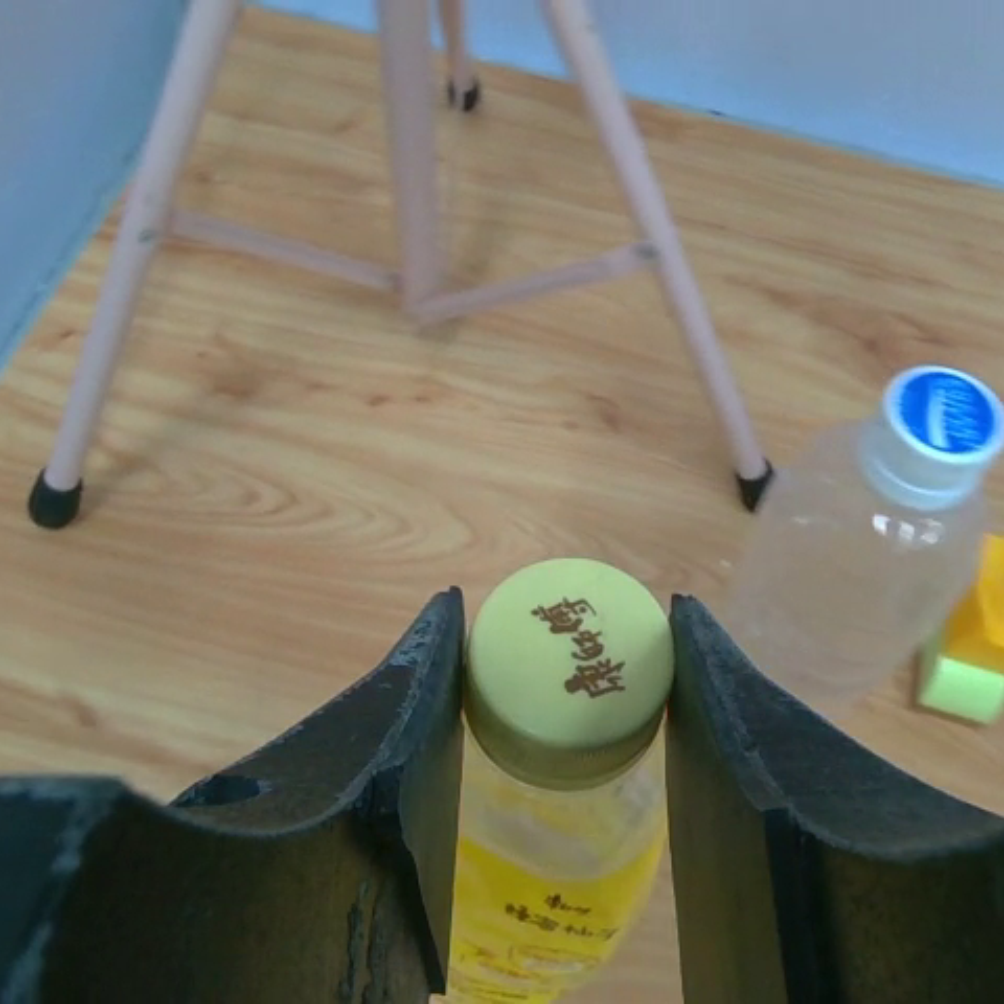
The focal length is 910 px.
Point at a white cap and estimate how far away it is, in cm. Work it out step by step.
Position in the image: (938, 434)
Endpoints: (899, 502), (968, 376)
Size in the image = √((968 − 899)² + (502 − 376)²) = 144 px
True size ≈ 3.5 cm
Distance from the camera = focal length × true size ÷ size in the image = 910 × 3.5 ÷ 144 = 22.1 cm
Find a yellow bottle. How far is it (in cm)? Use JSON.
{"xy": [567, 647], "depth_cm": 12.4}
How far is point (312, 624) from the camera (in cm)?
39.1
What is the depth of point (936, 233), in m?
0.548
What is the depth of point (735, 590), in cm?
31.0
